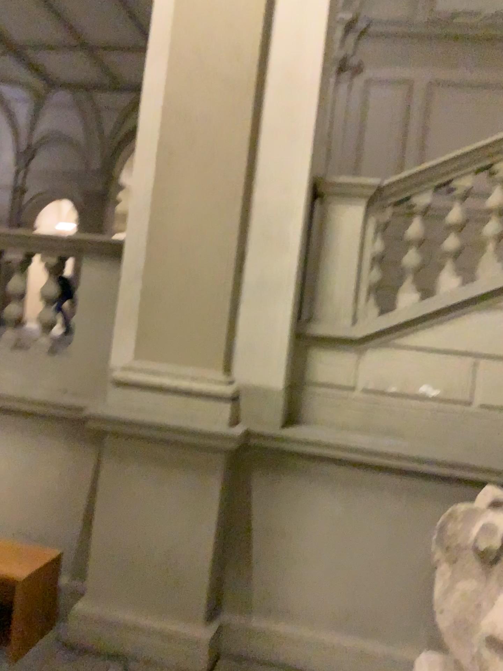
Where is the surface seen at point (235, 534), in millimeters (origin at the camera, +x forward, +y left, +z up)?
(3234, 85, -1195)

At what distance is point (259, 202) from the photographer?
325 centimetres

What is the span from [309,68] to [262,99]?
33 cm

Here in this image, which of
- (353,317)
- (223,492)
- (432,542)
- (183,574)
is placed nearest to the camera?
(432,542)

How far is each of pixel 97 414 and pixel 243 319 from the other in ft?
3.21

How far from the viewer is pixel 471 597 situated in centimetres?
198

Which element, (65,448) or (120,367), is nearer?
(120,367)

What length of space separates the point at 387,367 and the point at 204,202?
148 cm

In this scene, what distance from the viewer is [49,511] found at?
342 centimetres

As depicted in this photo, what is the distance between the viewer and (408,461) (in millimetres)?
3131

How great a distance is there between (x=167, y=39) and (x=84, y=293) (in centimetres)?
164

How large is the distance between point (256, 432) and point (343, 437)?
0.50 meters

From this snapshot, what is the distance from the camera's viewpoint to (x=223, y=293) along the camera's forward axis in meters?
3.14

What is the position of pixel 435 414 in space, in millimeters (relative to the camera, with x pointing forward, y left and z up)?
(3332, -1099, -512)

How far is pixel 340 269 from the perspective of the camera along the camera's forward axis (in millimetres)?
3521

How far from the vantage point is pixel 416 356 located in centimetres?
340

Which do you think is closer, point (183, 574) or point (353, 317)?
point (183, 574)

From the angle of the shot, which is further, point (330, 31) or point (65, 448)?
point (65, 448)

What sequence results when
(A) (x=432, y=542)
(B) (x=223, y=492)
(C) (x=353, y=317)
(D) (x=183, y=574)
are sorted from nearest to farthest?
(A) (x=432, y=542)
(D) (x=183, y=574)
(B) (x=223, y=492)
(C) (x=353, y=317)

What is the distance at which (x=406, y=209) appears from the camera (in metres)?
3.51

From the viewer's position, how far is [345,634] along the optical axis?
3.08 m

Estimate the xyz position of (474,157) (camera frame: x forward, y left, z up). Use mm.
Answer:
(3389, -1357, 1036)

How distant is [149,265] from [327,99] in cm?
140
